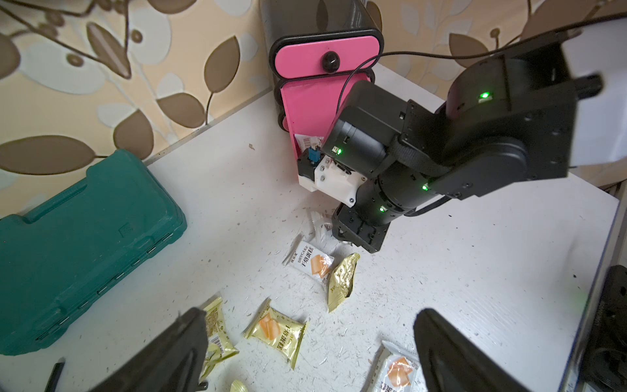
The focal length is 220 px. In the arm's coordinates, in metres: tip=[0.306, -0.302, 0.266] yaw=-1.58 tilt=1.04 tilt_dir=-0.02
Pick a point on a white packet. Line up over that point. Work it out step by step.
White packet: at (310, 260)
Spot straight below the gripper: (308, 336)
Offset right in the picture ≈ 0.001 m
Offset up in the picture ≈ 0.094 m
Picture right, in the arm's axes = (cos(yaw), sin(yaw)) = (cos(-1.58), sin(-1.58)) = (-0.009, -1.000)
Picture up, in the arm's axes = (-sin(yaw), cos(yaw)) = (1.000, -0.009)
Move = offset right · picture right + offset up · picture up = 0.001 · (-0.009, -1.000) + 0.094 · (1.000, -0.009) = (0.094, -0.002) m
Goal = tip + move = (0.306, -0.302) + (0.094, -0.002) = (0.400, -0.304) m
Distance to move = √(0.094² + (-0.002)²) = 0.094 m
Lined up to begin with (within 0.02 m)? 0.094 ≥ 0.02, so no
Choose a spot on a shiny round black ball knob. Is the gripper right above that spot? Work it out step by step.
Shiny round black ball knob: at (329, 59)
Spot straight below the gripper: (308, 336)
Offset right in the picture ≈ 0.031 m
Offset up in the picture ≈ 0.355 m
Picture right, in the arm's axes = (cos(yaw), sin(yaw)) = (cos(-1.58), sin(-1.58)) = (-0.009, -1.000)
Picture up, in the arm's axes = (-sin(yaw), cos(yaw)) = (1.000, -0.009)
Move = offset right · picture right + offset up · picture up = 0.031 · (-0.009, -1.000) + 0.355 · (1.000, -0.009) = (0.355, -0.034) m
Goal = tip + move = (0.306, -0.302) + (0.355, -0.034) = (0.661, -0.336) m
Distance to move = √(0.355² + (-0.034)²) = 0.357 m
Lined up (within 0.02 m)? 0.357 ≥ 0.02, so no
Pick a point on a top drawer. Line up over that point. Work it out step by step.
Top drawer: at (297, 61)
Spot straight below the gripper: (308, 336)
Offset right in the picture ≈ -0.022 m
Offset up in the picture ≈ 0.357 m
Picture right, in the arm's axes = (cos(yaw), sin(yaw)) = (cos(-1.58), sin(-1.58)) = (-0.009, -1.000)
Picture up, in the arm's axes = (-sin(yaw), cos(yaw)) = (1.000, -0.009)
Move = offset right · picture right + offset up · picture up = -0.022 · (-0.009, -1.000) + 0.357 · (1.000, -0.009) = (0.357, 0.019) m
Goal = tip + move = (0.306, -0.302) + (0.357, 0.019) = (0.663, -0.283) m
Distance to move = √(0.357² + 0.019²) = 0.358 m
Lined up to begin with (within 0.02 m)? 0.358 ≥ 0.02, so no
